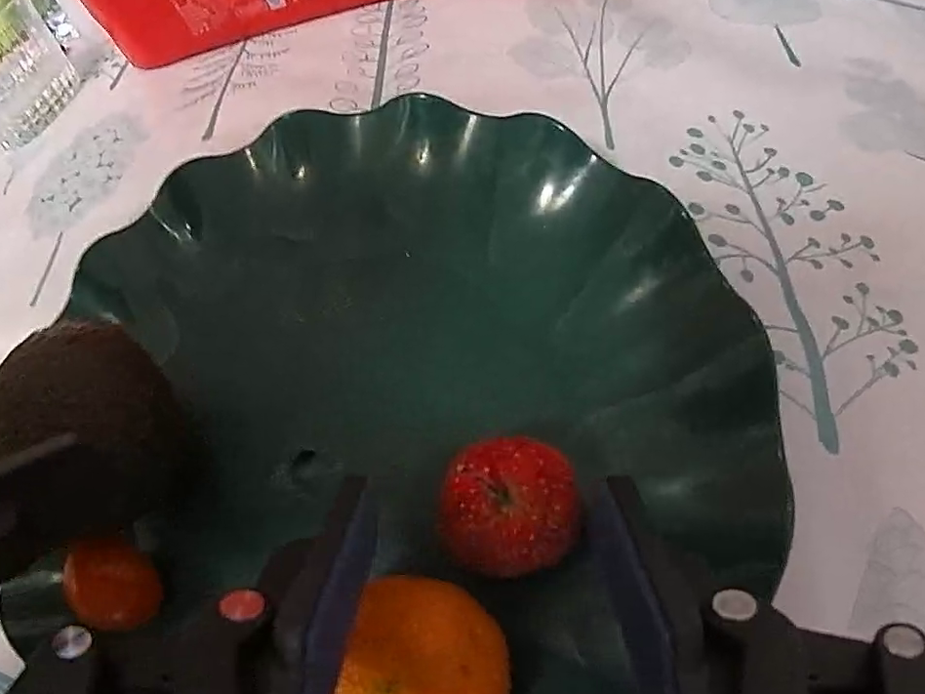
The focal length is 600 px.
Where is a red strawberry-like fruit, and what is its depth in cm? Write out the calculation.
Position in the image: (507, 498)
Edges: (438, 518), (576, 495)
Size in pixels = √((576 − 438)² + (518 − 495)²) = 140 px
Actual size ≈ 3.1 cm
Distance = focal length × actual size / size in pixels = 600 × 3.1 / 140 = 13.3 cm
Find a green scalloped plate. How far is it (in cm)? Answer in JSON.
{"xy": [404, 282], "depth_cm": 18.0}
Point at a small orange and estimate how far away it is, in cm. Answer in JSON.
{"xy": [425, 665], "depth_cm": 10.3}
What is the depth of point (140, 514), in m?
0.137
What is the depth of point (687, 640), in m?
0.071
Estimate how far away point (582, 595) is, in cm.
13.2
